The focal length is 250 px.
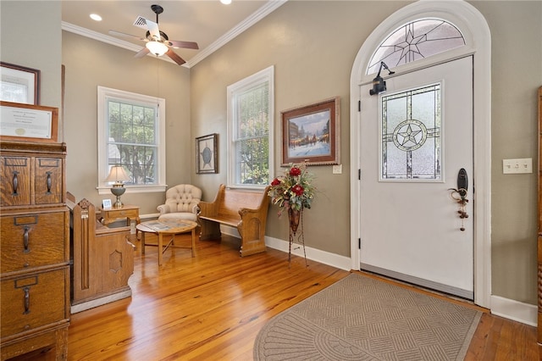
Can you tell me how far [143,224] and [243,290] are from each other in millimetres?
1872

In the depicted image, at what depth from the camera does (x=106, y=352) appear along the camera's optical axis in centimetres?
162

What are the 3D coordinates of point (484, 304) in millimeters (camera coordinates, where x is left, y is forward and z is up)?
(-1805, 2141, -1047)

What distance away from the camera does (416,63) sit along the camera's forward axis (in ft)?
8.23

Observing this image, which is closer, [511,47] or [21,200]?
[21,200]

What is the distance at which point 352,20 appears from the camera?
3004mm

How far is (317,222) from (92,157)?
4.21m

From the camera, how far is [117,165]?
4.91 metres

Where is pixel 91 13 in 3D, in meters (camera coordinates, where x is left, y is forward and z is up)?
(2.87, 4.06, 2.68)

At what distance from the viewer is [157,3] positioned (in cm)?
386

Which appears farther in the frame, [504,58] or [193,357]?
[504,58]

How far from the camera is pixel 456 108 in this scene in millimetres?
2287

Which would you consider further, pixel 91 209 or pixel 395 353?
pixel 91 209

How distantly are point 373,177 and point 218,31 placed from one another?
3.86m

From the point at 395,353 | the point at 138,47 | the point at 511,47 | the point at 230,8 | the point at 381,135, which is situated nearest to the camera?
the point at 395,353

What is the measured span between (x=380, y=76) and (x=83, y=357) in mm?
3460

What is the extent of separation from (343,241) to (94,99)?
4929mm

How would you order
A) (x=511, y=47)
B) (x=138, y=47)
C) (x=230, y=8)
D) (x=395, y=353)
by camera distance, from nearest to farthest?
1. (x=395, y=353)
2. (x=511, y=47)
3. (x=230, y=8)
4. (x=138, y=47)

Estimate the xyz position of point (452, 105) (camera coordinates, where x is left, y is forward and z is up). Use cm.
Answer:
(-165, 230, 68)

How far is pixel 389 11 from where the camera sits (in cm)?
271

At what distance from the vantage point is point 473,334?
5.94ft

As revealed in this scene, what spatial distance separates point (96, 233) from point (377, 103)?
120 inches

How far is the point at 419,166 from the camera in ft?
8.27
